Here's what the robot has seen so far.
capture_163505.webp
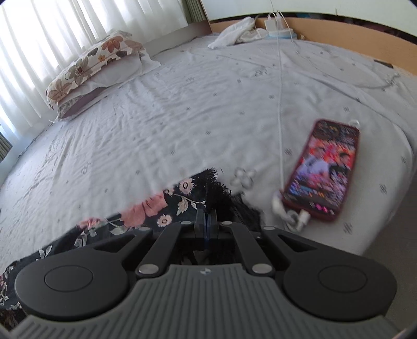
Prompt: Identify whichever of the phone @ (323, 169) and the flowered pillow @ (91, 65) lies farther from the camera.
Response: the flowered pillow

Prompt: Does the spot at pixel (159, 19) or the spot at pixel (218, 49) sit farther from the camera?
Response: the spot at pixel (159, 19)

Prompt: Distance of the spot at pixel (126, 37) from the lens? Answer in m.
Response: 0.955m

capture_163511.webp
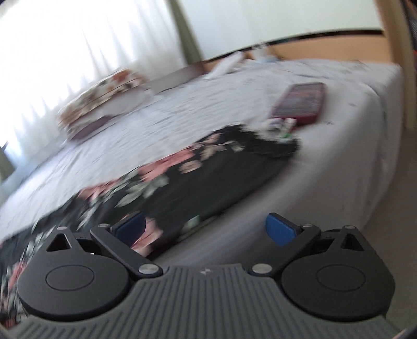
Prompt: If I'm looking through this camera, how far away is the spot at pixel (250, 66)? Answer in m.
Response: 1.034m

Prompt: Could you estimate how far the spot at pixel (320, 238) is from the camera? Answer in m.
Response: 0.073m

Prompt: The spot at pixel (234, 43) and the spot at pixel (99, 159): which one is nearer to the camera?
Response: the spot at pixel (99, 159)

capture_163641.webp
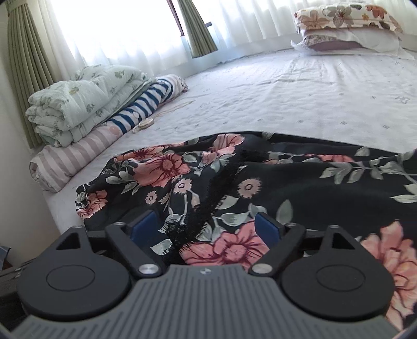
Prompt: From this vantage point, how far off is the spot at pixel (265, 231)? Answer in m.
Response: 0.112m

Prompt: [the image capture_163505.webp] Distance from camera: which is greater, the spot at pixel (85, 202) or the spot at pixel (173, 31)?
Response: the spot at pixel (173, 31)

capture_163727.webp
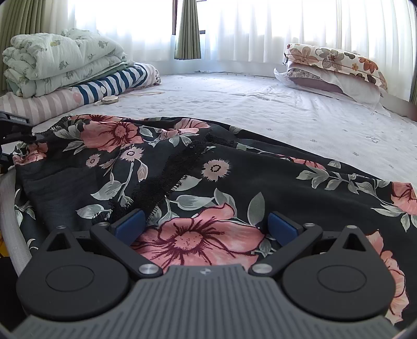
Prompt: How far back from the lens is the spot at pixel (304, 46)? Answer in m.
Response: 0.930m

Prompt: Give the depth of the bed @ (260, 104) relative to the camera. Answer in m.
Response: 0.533m

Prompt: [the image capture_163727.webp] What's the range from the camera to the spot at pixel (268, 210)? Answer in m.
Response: 0.154m

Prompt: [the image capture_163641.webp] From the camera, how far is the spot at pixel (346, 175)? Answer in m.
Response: 0.179m

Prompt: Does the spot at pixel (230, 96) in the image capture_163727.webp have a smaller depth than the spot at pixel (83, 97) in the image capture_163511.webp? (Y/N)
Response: Y

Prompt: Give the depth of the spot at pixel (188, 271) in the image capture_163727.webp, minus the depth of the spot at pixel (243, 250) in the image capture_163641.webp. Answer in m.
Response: -0.109m

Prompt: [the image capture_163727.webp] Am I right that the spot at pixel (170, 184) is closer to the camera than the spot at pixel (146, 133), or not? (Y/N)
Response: Y

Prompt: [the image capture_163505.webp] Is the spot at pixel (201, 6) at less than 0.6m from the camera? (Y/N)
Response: N

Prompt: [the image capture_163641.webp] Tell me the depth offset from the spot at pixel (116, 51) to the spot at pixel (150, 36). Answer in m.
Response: 0.199m

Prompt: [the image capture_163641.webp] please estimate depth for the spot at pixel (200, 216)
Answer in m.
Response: 0.222m

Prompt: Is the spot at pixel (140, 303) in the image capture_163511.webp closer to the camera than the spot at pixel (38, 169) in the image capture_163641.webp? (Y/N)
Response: Y

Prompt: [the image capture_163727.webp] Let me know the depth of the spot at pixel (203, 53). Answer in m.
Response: 1.651m

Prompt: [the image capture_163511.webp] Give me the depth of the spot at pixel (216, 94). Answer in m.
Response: 0.740m

